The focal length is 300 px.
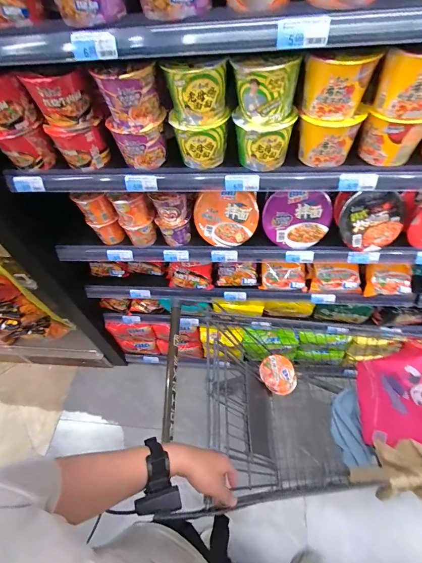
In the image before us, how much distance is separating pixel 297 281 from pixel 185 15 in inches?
30.60

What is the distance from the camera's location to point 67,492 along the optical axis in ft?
1.47

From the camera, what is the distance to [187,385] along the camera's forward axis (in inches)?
58.11

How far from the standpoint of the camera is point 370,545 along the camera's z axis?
1189 millimetres

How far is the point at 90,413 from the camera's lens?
1539 mm

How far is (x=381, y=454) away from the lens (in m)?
0.85

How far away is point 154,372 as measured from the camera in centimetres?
155.4

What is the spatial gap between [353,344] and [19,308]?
128.1 centimetres

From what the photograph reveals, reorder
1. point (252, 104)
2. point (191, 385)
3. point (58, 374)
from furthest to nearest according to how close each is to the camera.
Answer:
point (58, 374) > point (191, 385) > point (252, 104)

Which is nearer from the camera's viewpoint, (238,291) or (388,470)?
(388,470)

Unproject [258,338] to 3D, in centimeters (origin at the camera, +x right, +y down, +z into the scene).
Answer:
(19.7, 23.4, 124.8)

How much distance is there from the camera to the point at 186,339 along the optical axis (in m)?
1.39

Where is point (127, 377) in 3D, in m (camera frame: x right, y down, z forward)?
(-0.435, 0.498, 1.574)

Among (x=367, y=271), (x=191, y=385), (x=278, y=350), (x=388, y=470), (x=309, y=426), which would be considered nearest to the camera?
(x=388, y=470)

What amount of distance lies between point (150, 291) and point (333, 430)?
2.631ft

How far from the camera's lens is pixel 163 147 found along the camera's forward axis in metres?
0.70

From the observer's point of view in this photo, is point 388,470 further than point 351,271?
No

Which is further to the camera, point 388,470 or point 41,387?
point 41,387

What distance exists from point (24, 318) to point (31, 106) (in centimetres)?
68.7

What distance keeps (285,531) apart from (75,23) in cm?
167.2

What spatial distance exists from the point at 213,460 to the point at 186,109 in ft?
2.20

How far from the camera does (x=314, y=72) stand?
54.1cm

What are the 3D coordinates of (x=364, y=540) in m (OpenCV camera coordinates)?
(0.609, 1.024, 1.198)
